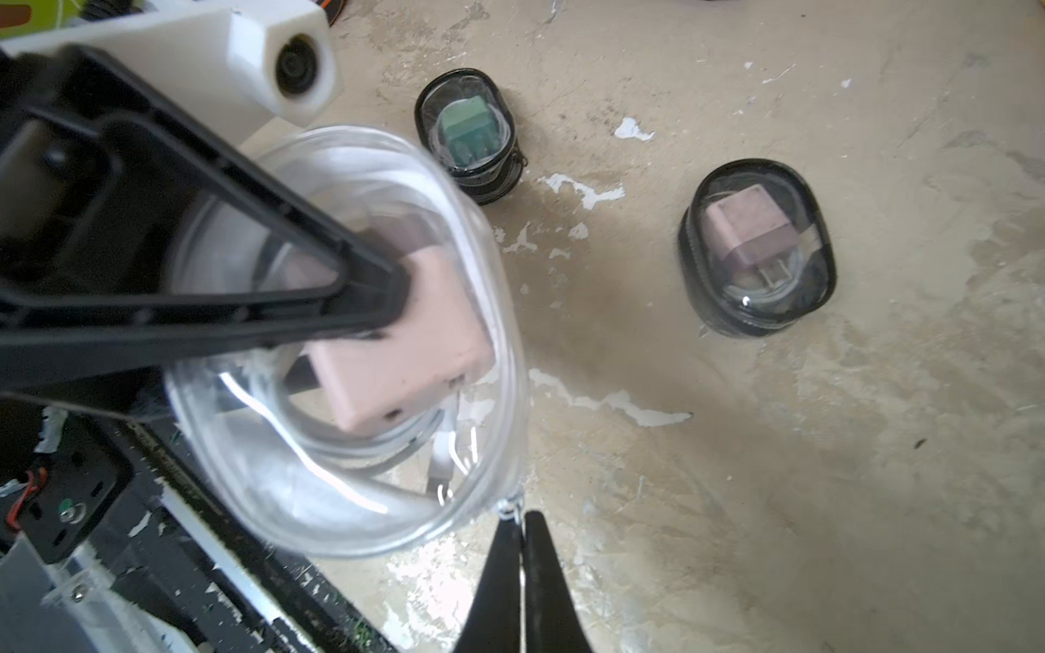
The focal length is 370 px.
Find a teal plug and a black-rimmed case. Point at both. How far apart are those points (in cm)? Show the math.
Teal plug: at (467, 127), depth ≈ 29.1 cm
Black-rimmed case: at (491, 186), depth ≈ 28.9 cm
Difference across the image ≈ 4.9 cm
Depth difference = 29.1 - 28.9 = 0.2 cm
Total distance = √(difference across the image² + depth difference²) = √(4.9² + 0.2²) = 4.9 cm
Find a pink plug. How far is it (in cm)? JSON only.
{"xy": [407, 362], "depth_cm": 8.8}
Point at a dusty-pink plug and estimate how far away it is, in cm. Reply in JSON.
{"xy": [741, 237], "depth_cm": 22.5}
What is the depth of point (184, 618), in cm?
24.1
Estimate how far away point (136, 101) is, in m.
0.076
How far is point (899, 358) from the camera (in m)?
0.218
